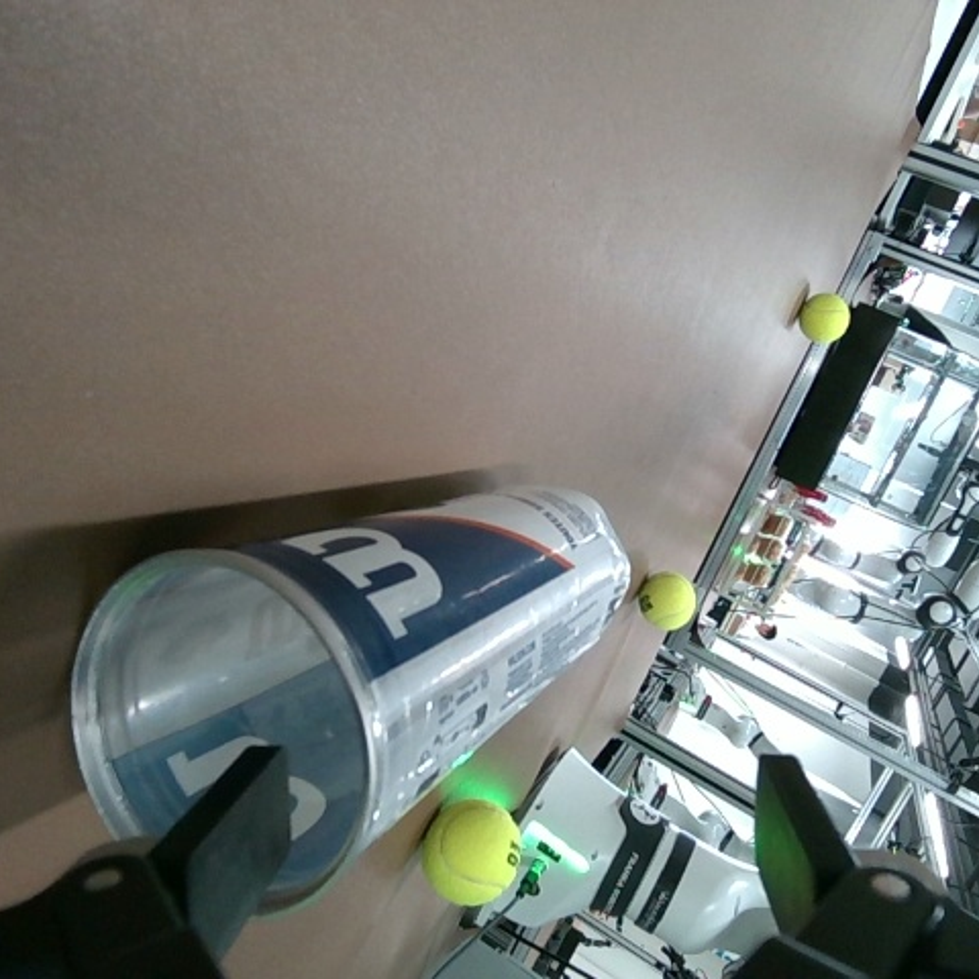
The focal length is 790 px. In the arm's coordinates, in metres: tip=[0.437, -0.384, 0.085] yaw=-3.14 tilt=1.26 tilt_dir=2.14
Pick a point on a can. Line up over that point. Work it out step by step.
Can: pixel (382, 672)
Where the gripper would land: (398, 720)
Gap right in the picture: about 0.006 m, ignoring height (the point only appears left of the landing spot because of the viewpoint)
Gap up in the picture: about 0.010 m
Picture right, in the arm's axes = (cos(yaw), sin(yaw)) = (cos(-3.14), sin(-3.14)) = (-1.000, -0.002)
Picture up, in the arm's axes = (-sin(yaw), cos(yaw)) = (0.002, -1.000)
Move = gap right * picture right + gap up * picture up = 0.006 * (-1.000, -0.002) + 0.010 * (0.002, -1.000) = (-0.006, -0.010) m
Target = tip + move = (0.437, -0.384) + (-0.006, -0.010) = (0.431, -0.394) m
Length of the move = sqrt((-0.006)^2 + (-0.010)^2) = 0.012 m
Lined up to begin with (within 0.02 m)? 0.012 < 0.02, so yes
